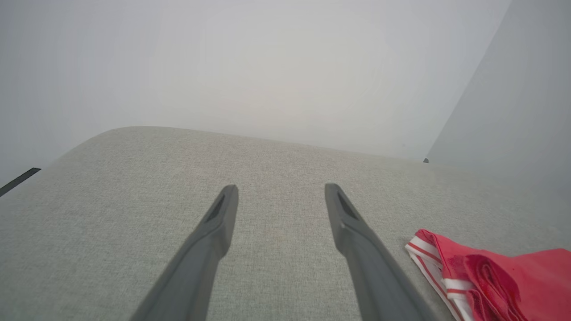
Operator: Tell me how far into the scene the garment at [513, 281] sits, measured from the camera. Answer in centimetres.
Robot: It's 17 cm away.
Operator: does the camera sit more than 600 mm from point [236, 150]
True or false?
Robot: False
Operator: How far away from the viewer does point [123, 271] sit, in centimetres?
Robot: I'd estimate 19 cm.
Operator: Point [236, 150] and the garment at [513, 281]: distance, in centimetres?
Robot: ~36 cm
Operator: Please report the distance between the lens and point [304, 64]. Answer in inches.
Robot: It's roughly 22 in from the lens.
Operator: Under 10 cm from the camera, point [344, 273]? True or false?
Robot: False
